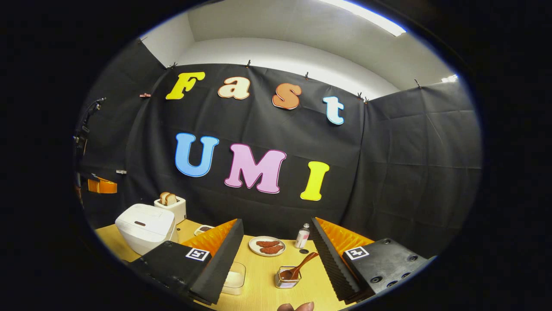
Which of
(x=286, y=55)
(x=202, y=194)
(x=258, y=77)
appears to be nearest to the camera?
(x=202, y=194)

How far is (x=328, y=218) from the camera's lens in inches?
36.24

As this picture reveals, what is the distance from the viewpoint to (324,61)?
115.5 cm

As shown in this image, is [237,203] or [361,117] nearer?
[237,203]

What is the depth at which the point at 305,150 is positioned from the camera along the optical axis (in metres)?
0.93

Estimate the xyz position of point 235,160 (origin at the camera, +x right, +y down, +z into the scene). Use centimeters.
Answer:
(-26.5, 1.1, 85.8)

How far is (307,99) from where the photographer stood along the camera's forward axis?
97.8cm

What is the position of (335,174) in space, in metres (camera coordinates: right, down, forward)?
(0.429, 0.132, 0.951)

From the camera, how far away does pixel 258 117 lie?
2.948 feet

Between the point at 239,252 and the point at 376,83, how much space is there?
2437mm

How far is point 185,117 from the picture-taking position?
80.2 cm

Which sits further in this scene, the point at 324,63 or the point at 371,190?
the point at 324,63

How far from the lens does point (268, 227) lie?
84.7 centimetres

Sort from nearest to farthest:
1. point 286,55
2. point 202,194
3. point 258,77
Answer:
1. point 202,194
2. point 258,77
3. point 286,55

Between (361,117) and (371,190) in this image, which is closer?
(371,190)

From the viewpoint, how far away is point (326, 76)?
1.11 m

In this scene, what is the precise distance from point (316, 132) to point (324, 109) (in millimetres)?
255

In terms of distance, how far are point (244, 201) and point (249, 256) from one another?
41.6cm

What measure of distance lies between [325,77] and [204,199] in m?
1.60

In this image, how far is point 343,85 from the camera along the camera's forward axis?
1126 mm

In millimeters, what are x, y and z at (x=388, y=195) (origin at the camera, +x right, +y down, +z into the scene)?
(750, 278, 677)

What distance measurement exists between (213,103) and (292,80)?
65.8 centimetres

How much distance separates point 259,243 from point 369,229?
0.75 metres
